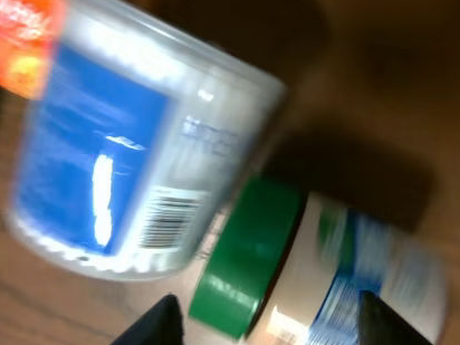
For the orange printed packet to end up at the green Knorr lid, does it shift right or left? -> right
Does the green Knorr lid have a width larger than 4 centimeters? Return a boolean. -> False
To be placed on the green Knorr lid, does the orange printed packet have to go down or up in the frame? -> down
